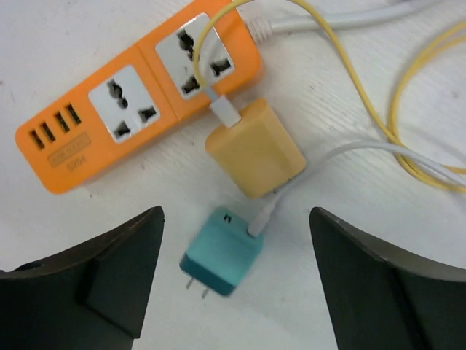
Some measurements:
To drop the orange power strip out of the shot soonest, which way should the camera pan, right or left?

right

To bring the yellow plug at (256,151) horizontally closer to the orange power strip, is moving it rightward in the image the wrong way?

yes

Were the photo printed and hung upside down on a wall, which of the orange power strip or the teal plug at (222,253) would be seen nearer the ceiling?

the teal plug

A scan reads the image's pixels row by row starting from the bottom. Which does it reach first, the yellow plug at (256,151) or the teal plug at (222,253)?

the teal plug

